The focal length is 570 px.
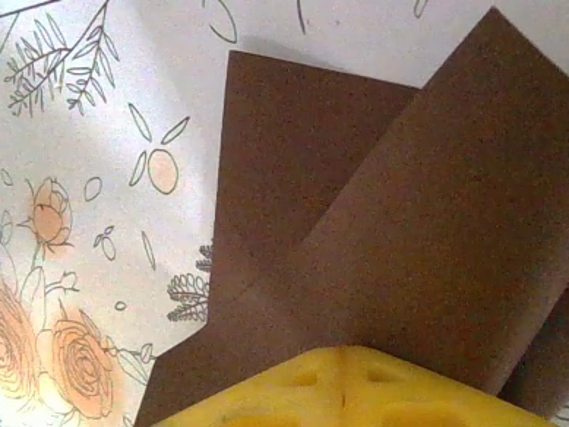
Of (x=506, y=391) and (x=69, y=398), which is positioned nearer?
(x=506, y=391)

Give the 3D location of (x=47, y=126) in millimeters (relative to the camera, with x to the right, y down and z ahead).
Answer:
(-57, -21, 142)

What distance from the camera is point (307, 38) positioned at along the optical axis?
88 millimetres

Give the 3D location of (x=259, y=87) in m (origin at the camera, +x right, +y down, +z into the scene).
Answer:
(-0.004, -0.021, 0.095)

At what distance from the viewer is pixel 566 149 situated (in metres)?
0.065

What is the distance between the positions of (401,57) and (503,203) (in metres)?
0.025

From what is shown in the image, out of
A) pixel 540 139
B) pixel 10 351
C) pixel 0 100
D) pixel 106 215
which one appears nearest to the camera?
pixel 540 139

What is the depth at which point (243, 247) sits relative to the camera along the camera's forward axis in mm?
106

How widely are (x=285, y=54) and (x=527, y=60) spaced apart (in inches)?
1.56

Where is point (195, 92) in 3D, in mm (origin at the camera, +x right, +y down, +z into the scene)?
(-17, -23, 107)

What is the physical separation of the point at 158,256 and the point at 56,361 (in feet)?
0.194

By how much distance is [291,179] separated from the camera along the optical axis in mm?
95

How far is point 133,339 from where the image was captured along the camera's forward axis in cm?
13.6

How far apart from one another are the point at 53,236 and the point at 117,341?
3.2 cm

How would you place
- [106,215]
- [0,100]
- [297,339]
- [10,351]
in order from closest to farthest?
[297,339]
[106,215]
[0,100]
[10,351]

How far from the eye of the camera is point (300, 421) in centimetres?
7.1

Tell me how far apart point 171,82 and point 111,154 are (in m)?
0.026

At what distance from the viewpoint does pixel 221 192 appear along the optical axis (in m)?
0.107

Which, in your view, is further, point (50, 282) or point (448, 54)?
point (50, 282)

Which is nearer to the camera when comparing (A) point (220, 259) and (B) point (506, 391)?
(B) point (506, 391)

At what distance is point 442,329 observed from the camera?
0.262 ft

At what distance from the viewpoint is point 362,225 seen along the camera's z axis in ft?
0.280

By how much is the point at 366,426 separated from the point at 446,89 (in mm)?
43
